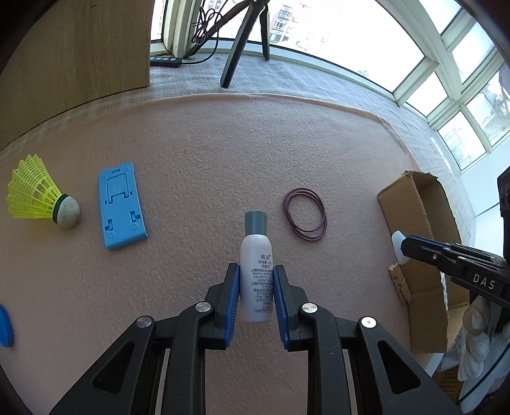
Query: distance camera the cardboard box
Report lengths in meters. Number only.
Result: 0.179
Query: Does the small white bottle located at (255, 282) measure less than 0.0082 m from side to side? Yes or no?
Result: no
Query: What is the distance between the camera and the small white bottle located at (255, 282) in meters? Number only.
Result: 0.106
